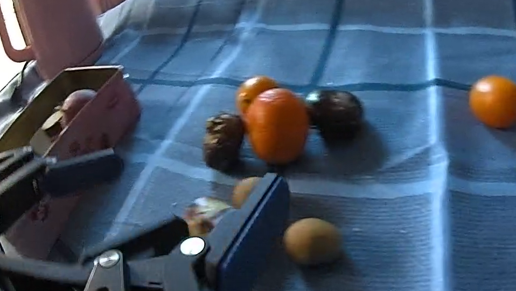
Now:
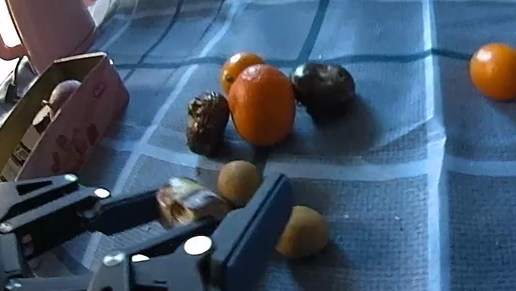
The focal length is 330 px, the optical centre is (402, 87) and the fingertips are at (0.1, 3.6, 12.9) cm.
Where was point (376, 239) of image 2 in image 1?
[383, 250]
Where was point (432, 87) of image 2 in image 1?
[435, 114]
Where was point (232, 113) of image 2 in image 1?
[249, 132]
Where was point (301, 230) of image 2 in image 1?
[315, 240]
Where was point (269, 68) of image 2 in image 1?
[286, 92]
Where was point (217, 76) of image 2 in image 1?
[232, 97]
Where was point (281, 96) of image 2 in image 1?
[297, 119]
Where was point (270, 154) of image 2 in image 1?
[284, 171]
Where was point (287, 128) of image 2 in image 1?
[301, 148]
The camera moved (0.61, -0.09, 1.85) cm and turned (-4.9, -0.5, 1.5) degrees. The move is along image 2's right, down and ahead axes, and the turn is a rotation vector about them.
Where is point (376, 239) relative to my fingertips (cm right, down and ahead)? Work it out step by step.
In image 1: (383, 250)
Lens distortion: too large to triangulate
Estimated depth ~ 14.2 cm
Right of the camera ~ -1.2 cm
Down from the camera ~ 7.1 cm
Offset = (right, down, depth) - fingertips = (-1.2, 7.1, 14.2) - (0.1, 3.6, 12.9) = (-1.3, 3.5, 1.3) cm
If I closed now, would that point be between the fingertips? no
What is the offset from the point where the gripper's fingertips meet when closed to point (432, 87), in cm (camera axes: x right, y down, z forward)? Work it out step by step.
In image 1: (435, 114)
Lens distortion: small
With the camera's turn undone = (435, 114) rotated by (4.9, 0.5, -1.5) degrees = (438, 85)
Disparity in x = 438 - 432 = 6 px, too small to triangulate
Estimated depth ~ 21.4 cm
Right of the camera = (x - centre x) * depth / focal length = (432 - 402) * 21.4 / 330 = 1.9 cm
Down from the camera = (y - centre y) * depth / focal length = (87 - 87) * 21.4 / 330 = 0.0 cm
Offset = (right, down, depth) - fingertips = (1.9, 0.0, 21.4) - (0.1, 3.6, 12.9) = (1.8, -3.6, 8.5) cm
If I closed now, would that point be between the fingertips? no
